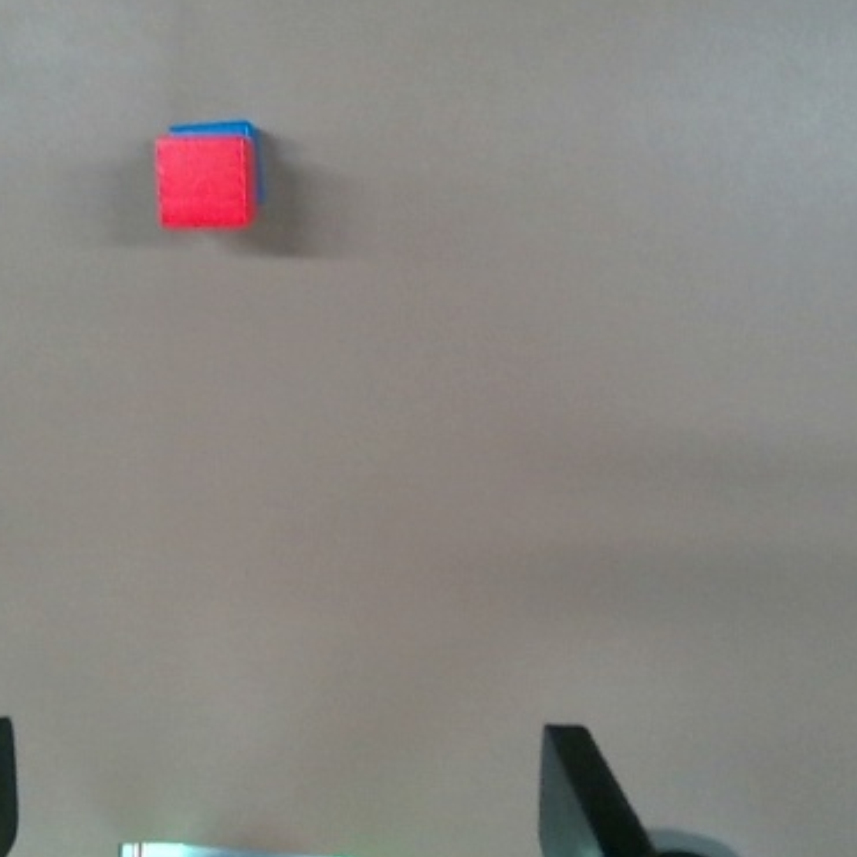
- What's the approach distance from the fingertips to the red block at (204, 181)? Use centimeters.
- ~35.7 centimeters.
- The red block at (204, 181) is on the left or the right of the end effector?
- Left.
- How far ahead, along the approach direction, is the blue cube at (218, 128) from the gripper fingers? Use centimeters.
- ~39.7 centimeters.
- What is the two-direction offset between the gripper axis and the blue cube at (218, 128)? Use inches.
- 2.4 inches left, 7.5 inches up.
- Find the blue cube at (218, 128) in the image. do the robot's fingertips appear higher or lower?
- Lower.
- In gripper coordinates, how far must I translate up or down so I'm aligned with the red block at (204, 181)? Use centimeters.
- 15.3 centimeters up.
